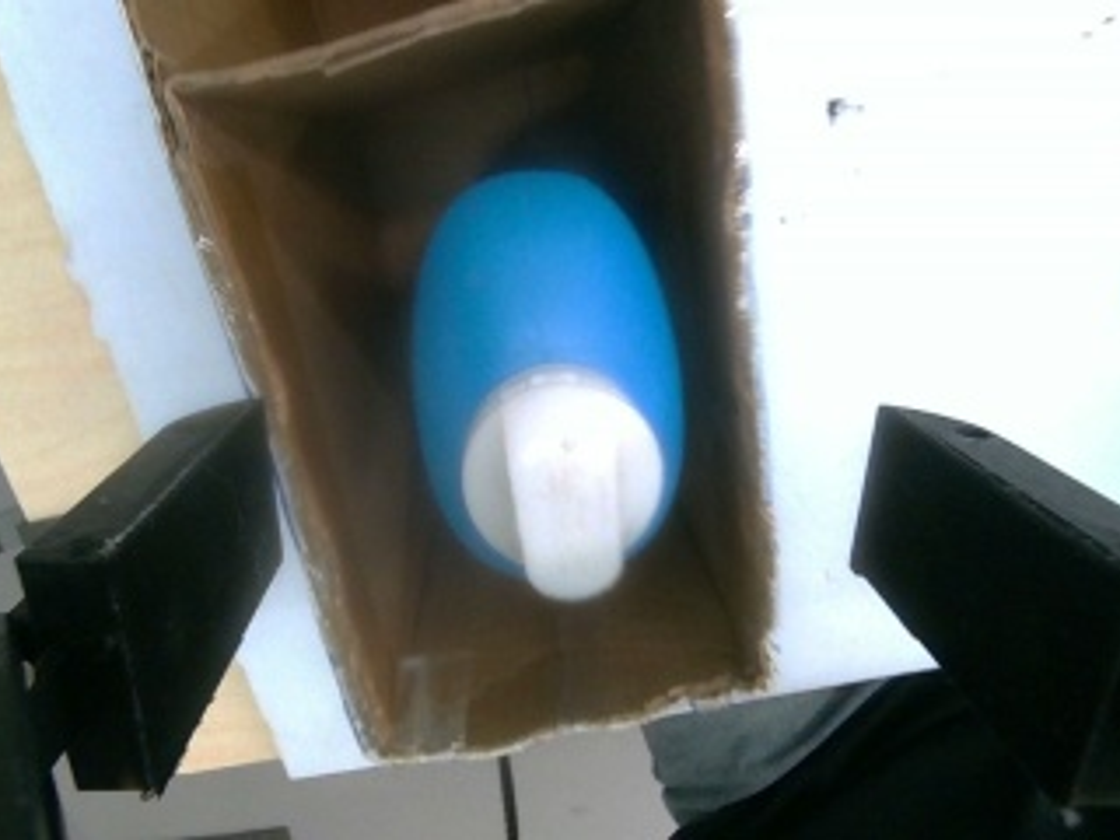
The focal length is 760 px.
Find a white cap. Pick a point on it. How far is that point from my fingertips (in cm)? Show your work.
Where the fingertips would meet: pixel (559, 464), depth: about 11.2 cm
White cap: pixel (547, 411), depth: about 11.6 cm
Ahead = object depth - fingertip depth = 11.6 - 11.2 = 0.4 cm
Right of the fingertips: about -0.1 cm
Down from the fingertips: about -0.8 cm
Straight-line distance = sqrt(ahead^2 + right^2 + down^2) = sqrt(0.4^2 + (-0.1)^2 + (-0.8)^2) = 0.9 cm
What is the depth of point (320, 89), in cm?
15.3
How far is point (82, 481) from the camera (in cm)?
35.6
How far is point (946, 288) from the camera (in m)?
0.30
